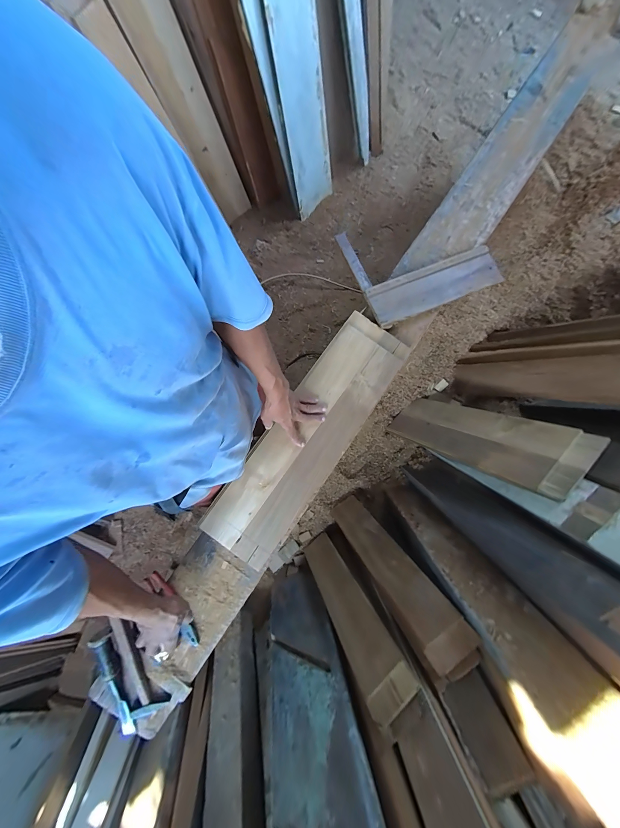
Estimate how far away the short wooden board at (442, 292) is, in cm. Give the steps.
Opposite edges: (371, 310), (494, 262)
Physical size ≈ 37.4 cm
Size in pixels = √((494 − 371)² + (310 − 262)²) = 132 px
Focal length ≈ 290 px
Depth = focal length × physical size / size in pixels = 290 × 37.4 / 132 = 82.2 cm
